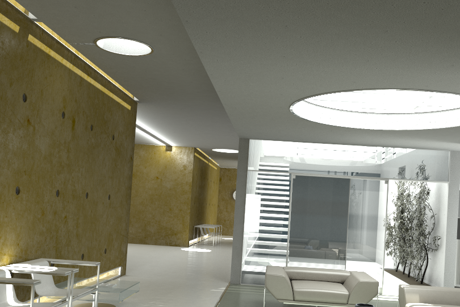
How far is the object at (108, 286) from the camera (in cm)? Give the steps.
Opposite edges: (99, 285), (116, 285)
Actual span ≈ 21.6 cm
Span in the image = 116 - 99 = 17 px
Focal length ≈ 500 px
Distance from the camera = focal length * actual span / span in the image = 500 * 21.6 / 17 = 635.3 cm
